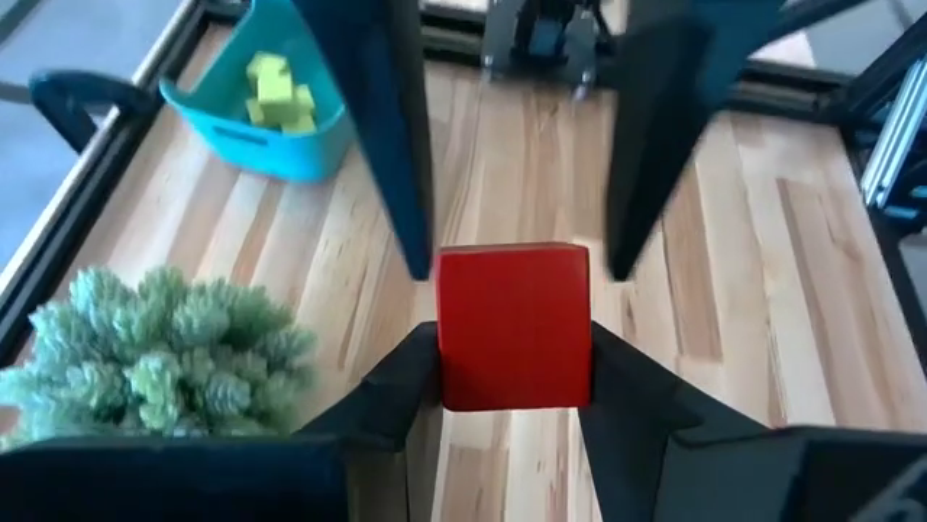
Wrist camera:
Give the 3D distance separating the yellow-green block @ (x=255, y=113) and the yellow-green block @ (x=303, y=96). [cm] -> Around 4.8 centimeters.
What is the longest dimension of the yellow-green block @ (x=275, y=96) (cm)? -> Around 5.0 centimeters.
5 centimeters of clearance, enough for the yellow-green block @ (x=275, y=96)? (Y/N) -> Y.
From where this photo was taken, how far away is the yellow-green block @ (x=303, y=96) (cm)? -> Around 45.4 centimeters.
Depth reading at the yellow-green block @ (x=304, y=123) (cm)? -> Around 44.5 centimeters.
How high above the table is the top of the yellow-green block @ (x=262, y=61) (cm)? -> Around 3.7 centimeters.
